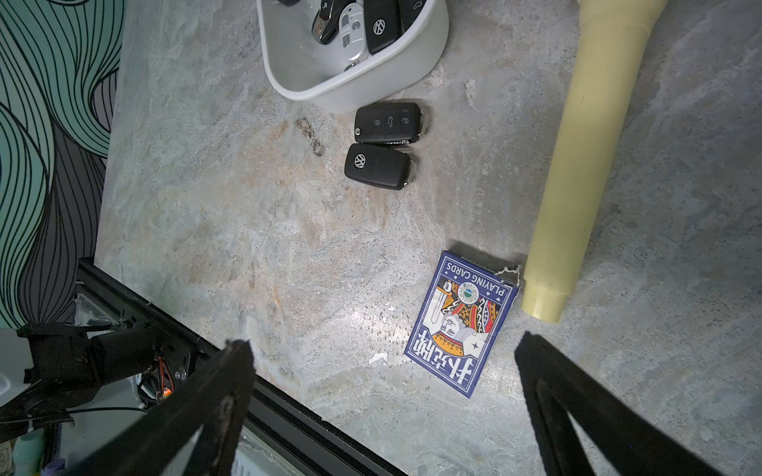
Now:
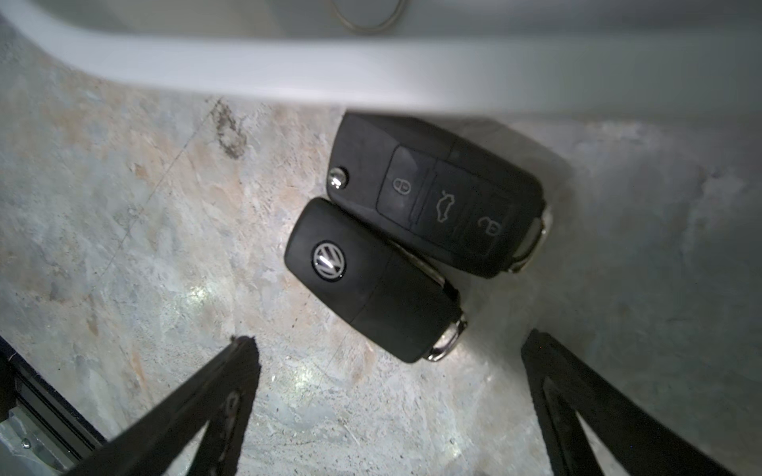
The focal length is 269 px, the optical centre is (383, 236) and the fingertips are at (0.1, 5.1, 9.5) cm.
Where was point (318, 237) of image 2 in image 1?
[355, 154]
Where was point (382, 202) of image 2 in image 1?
[372, 132]
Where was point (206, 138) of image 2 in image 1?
[309, 154]
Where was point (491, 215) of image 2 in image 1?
[404, 117]
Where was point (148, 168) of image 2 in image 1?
[285, 179]
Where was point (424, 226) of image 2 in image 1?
[386, 132]
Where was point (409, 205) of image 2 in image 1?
[380, 126]
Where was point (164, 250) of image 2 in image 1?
[291, 213]
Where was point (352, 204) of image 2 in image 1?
[364, 139]
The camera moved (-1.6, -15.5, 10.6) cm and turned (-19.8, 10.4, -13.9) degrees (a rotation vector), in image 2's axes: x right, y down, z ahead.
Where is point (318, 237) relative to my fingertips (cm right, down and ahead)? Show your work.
Match in image 1: (355, 154)
Lens distortion: small
Corrected for the turn = (355, 154) rotated by (19.8, -10.4, 13.9) degrees = (332, 18)
Shift in y = 18 - 237 = -219 px
Pixels from centre = 18 - 236 = -218 px
Depth = (focal length · move down - pixels from centre · move ahead) / shift = (269 · (-15.5) - (-218) · 10.6) / (-219) = (-4169.5 - (-2310.8)) / (-219) = -1858.7 / (-219) = 8.5 cm
Right of the camera = (x - centre x) · depth / focal length = (318 - 383) · 8.5 / 269 = -2.1 cm
Down from the camera = (y - centre y) · depth / focal length = (237 - 236) · 8.5 / 269 = 0.0 cm
Offset = (right, down, depth) - fingertips = (-2.1, 0.0, 8.5) - (0.1, 5.1, 9.5) = (-2.2, -5.1, -1.0) cm
Between the fingers? no
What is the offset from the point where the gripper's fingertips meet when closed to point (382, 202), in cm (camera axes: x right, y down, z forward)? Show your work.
Match in image 1: (372, 132)
Lens distortion: small, but non-square pixels can throw off triangulation
Estimated depth ≈ 8.5 cm
Right of the camera = (x - centre x) · depth / focal length = (382 - 383) · 8.5 / 269 = 0.0 cm
Down from the camera = (y - centre y) · depth / focal length = (202 - 236) · 8.5 / 269 = -1.1 cm
Offset = (right, down, depth) - fingertips = (0.0, -1.1, 8.5) - (0.1, 5.1, 9.5) = (-0.1, -6.2, -1.0) cm
Between the fingers? no
